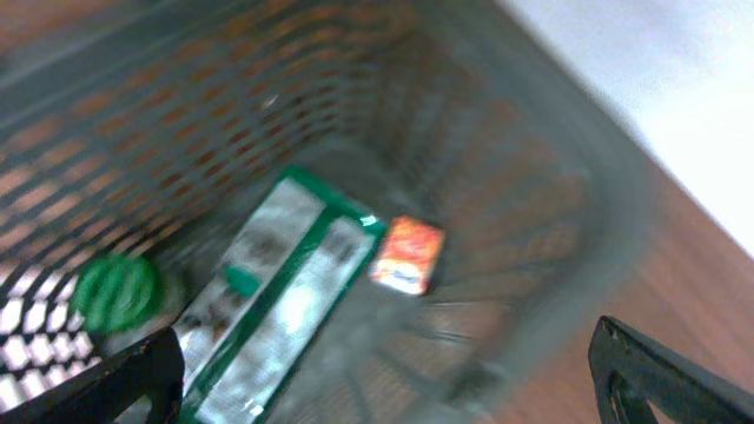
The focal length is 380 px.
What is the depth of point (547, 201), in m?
0.267
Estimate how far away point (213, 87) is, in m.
0.299
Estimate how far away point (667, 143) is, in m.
0.534
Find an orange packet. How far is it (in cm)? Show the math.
Pixel: (409, 252)
Opposite edges: (396, 287), (420, 221)
Span in the image = √((420 − 396)² + (287 − 221)²) = 70 px
Physical span ≈ 7.9 cm
Depth = focal length × physical span ÷ span in the image = 380 × 7.9 ÷ 70 = 42.9 cm
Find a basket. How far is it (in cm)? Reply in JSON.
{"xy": [404, 95], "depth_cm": 34.0}
